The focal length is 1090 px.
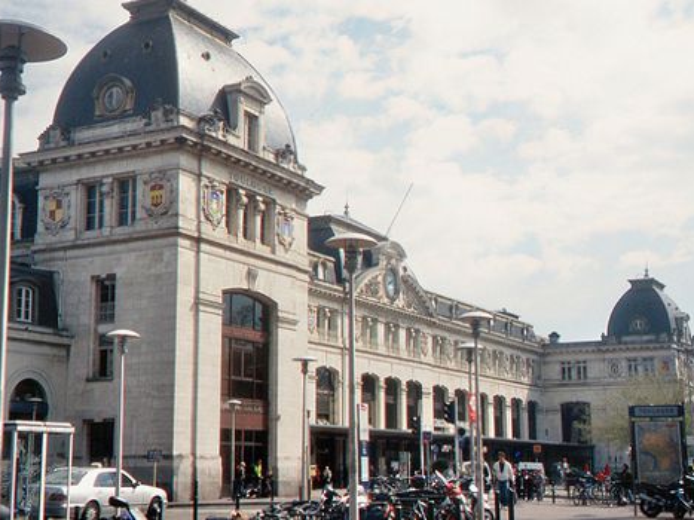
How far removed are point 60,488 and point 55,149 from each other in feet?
68.7

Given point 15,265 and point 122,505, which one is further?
point 15,265

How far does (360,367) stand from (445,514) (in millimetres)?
47515

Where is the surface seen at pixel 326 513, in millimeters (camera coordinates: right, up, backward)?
(-541, -6580, -28182)

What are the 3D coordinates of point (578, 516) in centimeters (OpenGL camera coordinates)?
(805, -890, -3783)

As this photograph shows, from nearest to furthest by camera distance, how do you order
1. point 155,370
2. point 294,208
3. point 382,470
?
point 155,370
point 294,208
point 382,470

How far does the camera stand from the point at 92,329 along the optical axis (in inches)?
1805

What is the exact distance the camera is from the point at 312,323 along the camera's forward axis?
6985 cm

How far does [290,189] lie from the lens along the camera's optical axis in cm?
5156

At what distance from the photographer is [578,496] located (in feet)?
161

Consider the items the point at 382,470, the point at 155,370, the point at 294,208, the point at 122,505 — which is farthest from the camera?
the point at 382,470

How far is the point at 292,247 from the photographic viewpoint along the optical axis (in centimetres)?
5174

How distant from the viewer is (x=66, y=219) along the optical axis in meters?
47.2

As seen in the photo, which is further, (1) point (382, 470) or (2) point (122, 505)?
(1) point (382, 470)

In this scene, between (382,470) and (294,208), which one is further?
(382,470)

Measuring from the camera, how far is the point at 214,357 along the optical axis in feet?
150

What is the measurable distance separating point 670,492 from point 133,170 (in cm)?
2476

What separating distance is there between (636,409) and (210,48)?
24.9m

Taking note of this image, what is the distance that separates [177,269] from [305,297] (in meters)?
9.68

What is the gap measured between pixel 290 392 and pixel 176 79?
15393 mm

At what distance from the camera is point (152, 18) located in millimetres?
48420

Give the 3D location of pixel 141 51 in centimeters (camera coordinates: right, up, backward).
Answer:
(-899, 915, -4742)

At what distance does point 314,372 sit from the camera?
68225mm
